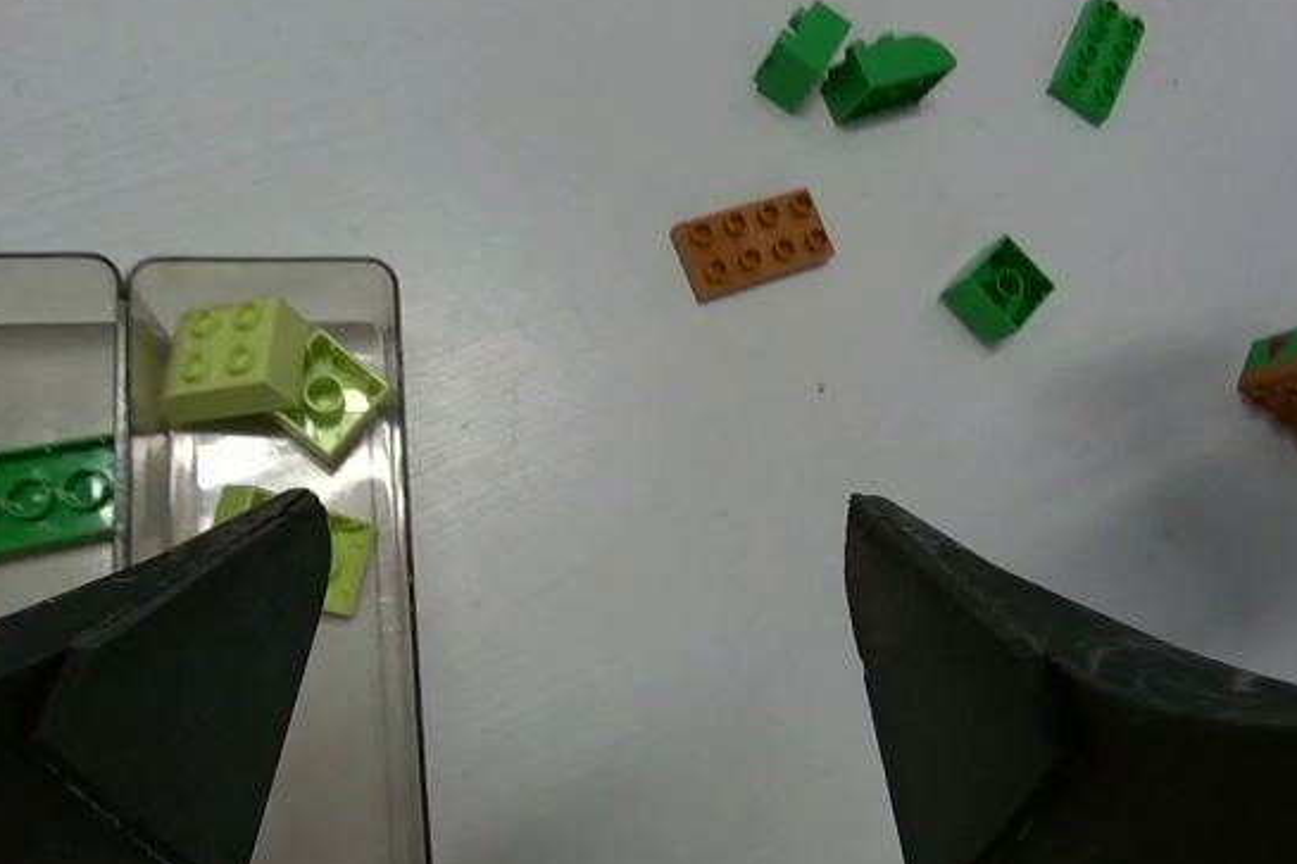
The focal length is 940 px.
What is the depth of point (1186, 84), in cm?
47.9
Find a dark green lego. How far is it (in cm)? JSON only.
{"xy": [793, 67], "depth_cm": 38.8}
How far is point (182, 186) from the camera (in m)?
0.34
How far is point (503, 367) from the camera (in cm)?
35.3
